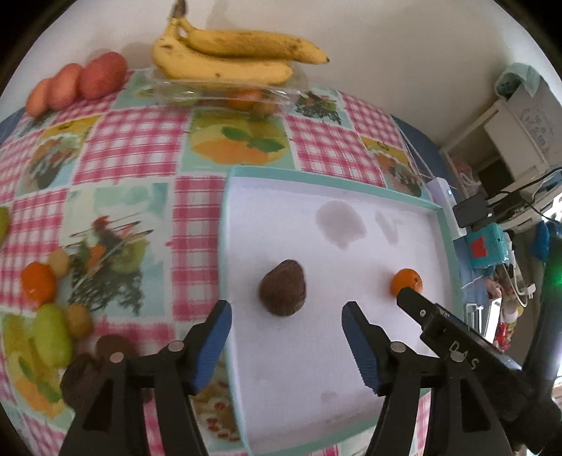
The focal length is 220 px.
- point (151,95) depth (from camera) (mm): 195
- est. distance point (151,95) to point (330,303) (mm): 335
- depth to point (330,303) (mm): 181
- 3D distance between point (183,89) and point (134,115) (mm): 77
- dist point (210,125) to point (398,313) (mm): 292
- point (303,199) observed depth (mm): 200
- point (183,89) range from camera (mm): 160
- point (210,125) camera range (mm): 201
